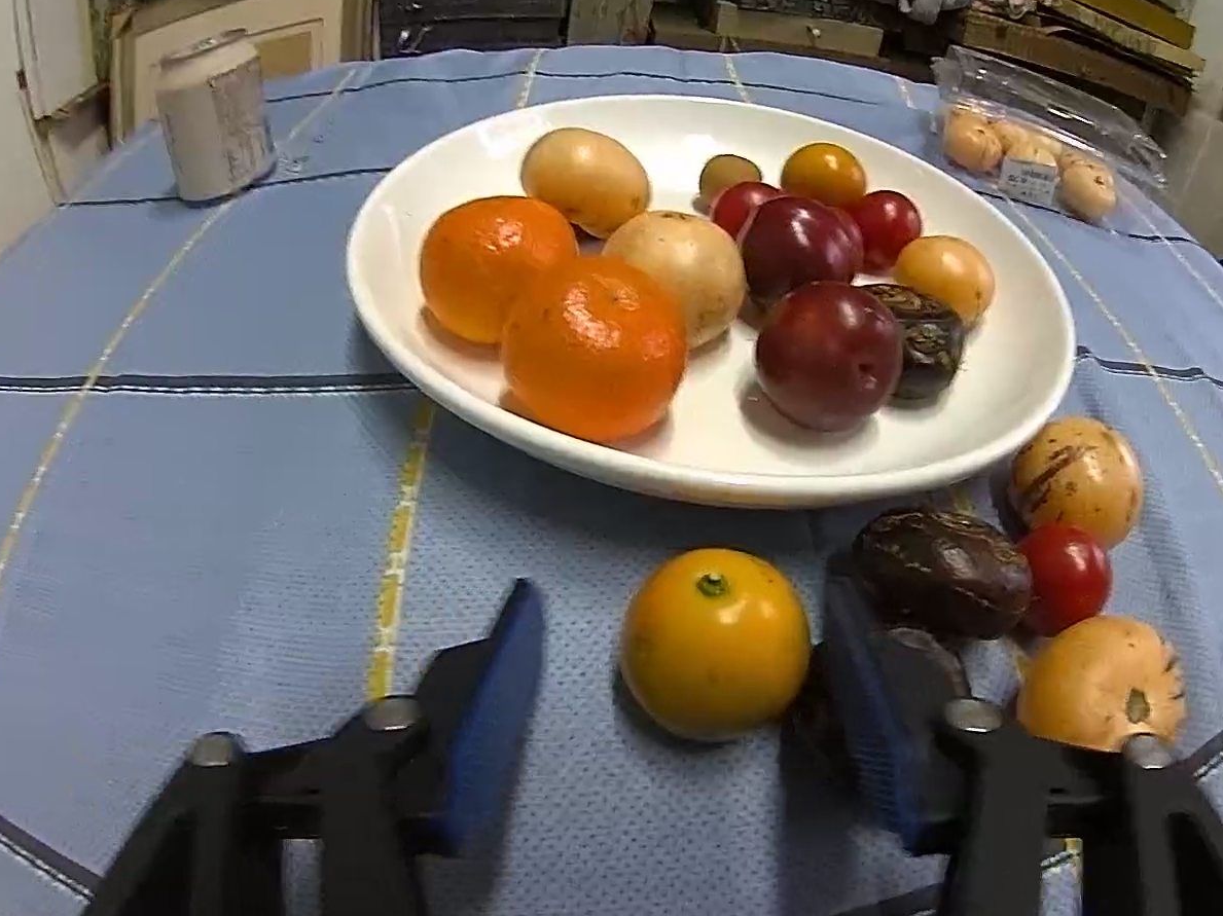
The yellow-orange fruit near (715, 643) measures 3.6 centimetres across.
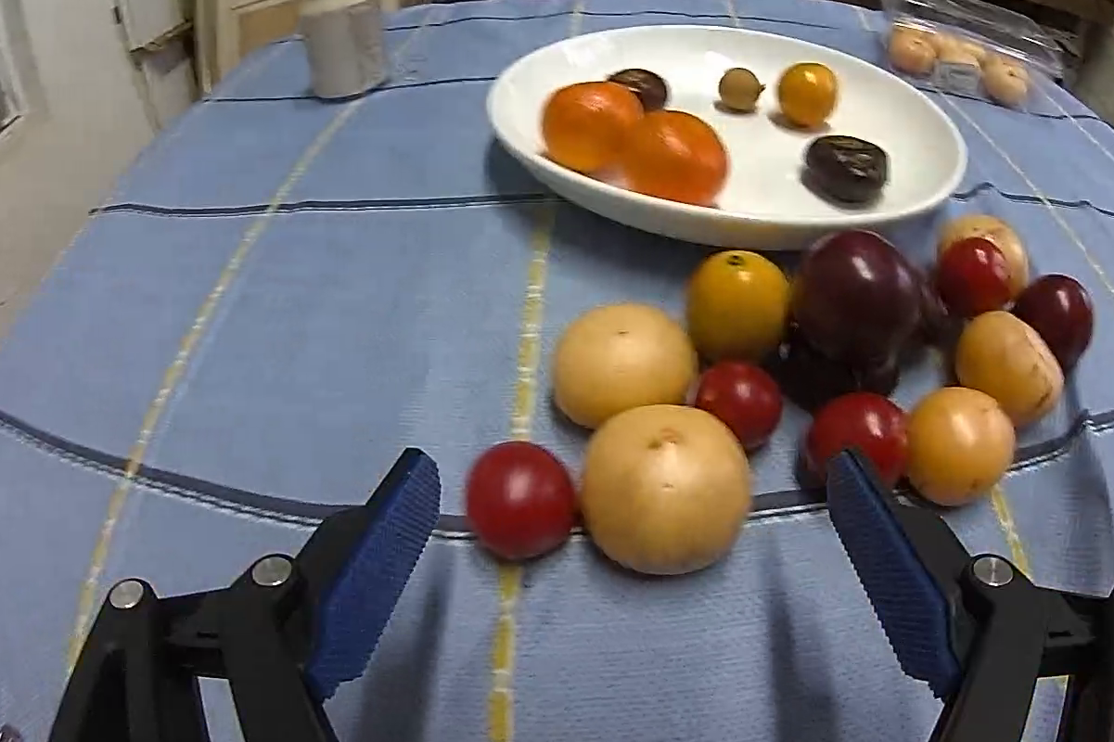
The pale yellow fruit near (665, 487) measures 4.2 centimetres across.
